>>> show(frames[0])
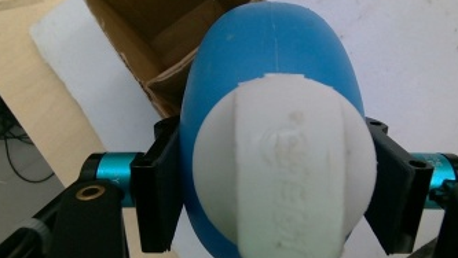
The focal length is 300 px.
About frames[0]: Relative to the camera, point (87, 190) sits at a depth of 7.1 cm.
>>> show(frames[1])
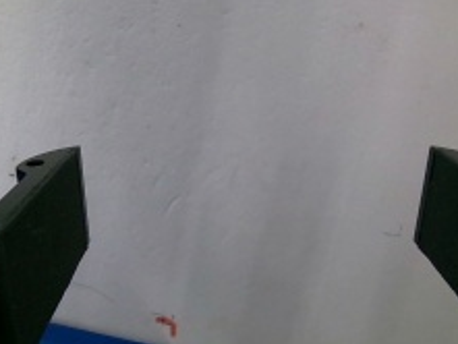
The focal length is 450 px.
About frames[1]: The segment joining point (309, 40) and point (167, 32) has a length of 5.6 cm.
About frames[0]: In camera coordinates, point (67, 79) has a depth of 38.8 cm.
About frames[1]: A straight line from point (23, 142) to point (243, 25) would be 10.3 cm long.
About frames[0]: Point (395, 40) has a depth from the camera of 34.3 cm.
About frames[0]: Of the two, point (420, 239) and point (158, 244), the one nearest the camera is point (158, 244).
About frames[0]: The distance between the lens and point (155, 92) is 20.2 cm.
